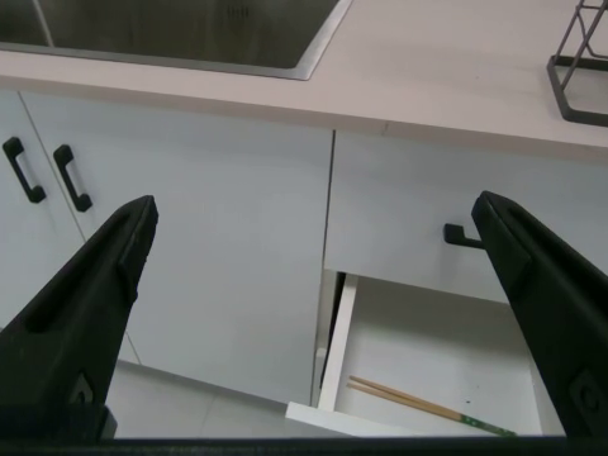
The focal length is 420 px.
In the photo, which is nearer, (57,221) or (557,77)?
(557,77)

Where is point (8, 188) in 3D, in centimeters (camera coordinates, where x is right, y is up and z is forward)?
(-46.0, 6.2, 61.9)

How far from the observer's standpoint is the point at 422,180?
0.450 m

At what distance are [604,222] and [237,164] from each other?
1.315ft

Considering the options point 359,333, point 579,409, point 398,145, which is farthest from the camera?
point 359,333

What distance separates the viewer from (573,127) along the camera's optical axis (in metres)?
0.398

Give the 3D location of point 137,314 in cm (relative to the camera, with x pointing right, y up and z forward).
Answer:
(-31.4, -16.4, 76.0)

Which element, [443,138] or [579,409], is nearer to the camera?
[579,409]

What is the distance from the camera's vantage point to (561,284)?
0.302ft

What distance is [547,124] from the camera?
1.315 feet

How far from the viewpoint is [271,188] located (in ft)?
1.641

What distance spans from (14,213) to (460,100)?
686 mm

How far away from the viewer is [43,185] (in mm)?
596

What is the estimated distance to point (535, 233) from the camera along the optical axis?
0.109 meters

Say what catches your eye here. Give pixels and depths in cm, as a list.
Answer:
- drawer (430, 329): 70.7 cm

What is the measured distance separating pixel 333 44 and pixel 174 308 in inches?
19.75

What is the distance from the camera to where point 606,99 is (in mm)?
440

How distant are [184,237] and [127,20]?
56.1 cm
